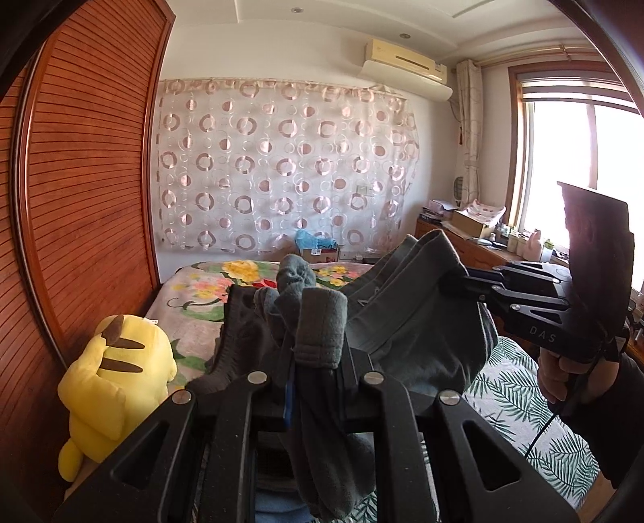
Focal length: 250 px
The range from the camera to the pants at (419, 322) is 0.16 m.
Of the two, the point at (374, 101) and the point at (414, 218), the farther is the point at (414, 218).
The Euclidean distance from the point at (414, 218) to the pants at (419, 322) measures 2.25 m.
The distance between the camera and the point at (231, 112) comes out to 1.53 m.
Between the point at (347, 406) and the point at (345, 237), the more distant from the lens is the point at (345, 237).
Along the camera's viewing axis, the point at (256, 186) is 1.82 m out.
